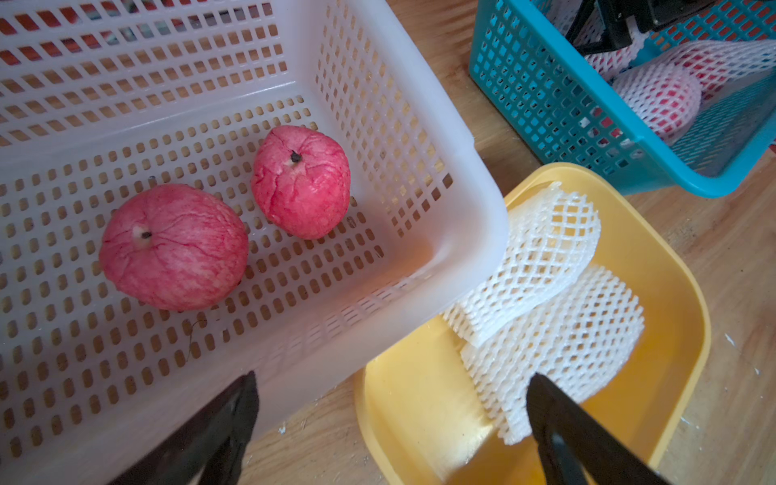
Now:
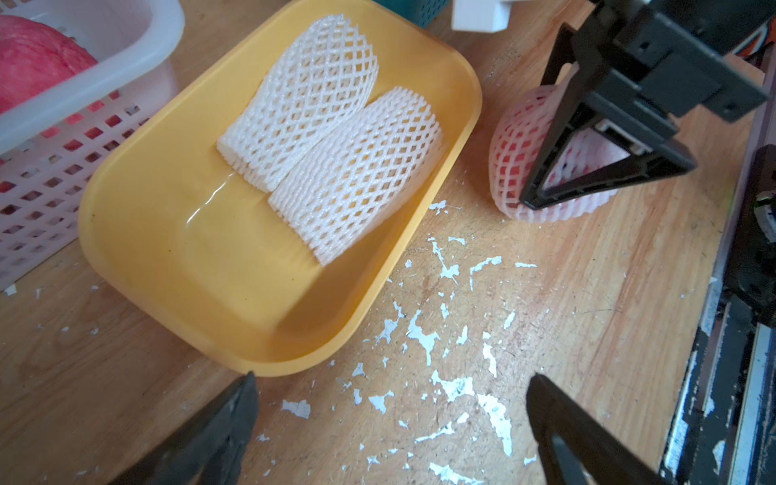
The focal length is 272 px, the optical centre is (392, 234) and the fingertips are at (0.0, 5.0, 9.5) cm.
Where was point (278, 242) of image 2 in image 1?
[456, 386]
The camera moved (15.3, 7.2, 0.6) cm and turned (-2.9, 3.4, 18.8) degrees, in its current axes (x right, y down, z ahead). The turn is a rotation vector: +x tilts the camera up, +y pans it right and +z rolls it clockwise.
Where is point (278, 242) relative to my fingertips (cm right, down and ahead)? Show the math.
Same point in image 1: (456, 386)
Lens distortion: small
Corrected for the turn = (456, 386) rotated by (2.9, -3.4, -18.8) degrees = (479, 342)
Parallax in x = 479 − 278 = 201 px
Pixels from centre = 479 − 392 = 87 px
Depth = (focal length × move right − pixels from centre × move ahead) ÷ parallax = (272 × 15.3 − 87 × 0.6) ÷ 201 = (4161.6 − 52.2) ÷ 201 = 4109.4 ÷ 201 = 20.4 cm
Right of the camera = (x − centre x) × depth ÷ focal length = (278 − 392) × 20.4 ÷ 272 = -8.5 cm
Down from the camera = (y − centre y) × depth ÷ focal length = (242 − 234) × 20.4 ÷ 272 = 0.6 cm
From the fingertips = (right, down, depth) − fingertips = (-8.5, 0.6, 20.4) − (0.0, 5.0, 9.5) = (-8.5, -4.4, 10.9) cm
Between the fingers? no
